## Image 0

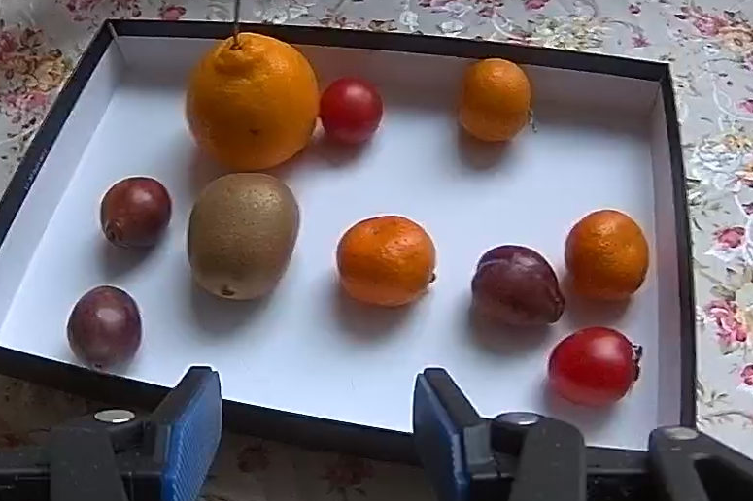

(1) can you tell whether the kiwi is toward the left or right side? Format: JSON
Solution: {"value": "left"}
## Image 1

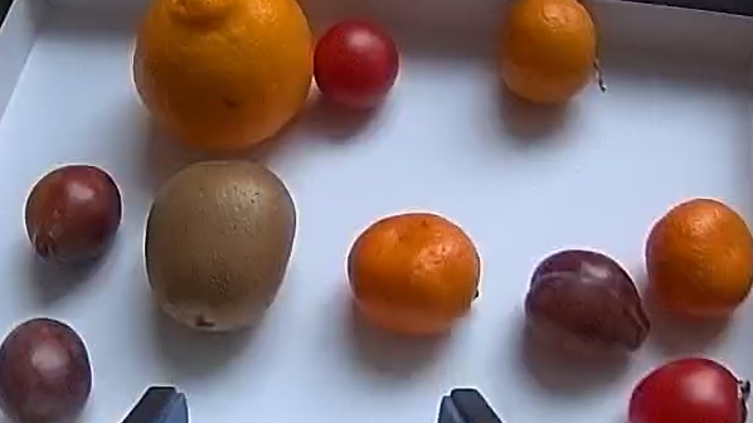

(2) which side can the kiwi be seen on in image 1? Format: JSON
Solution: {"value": "left"}
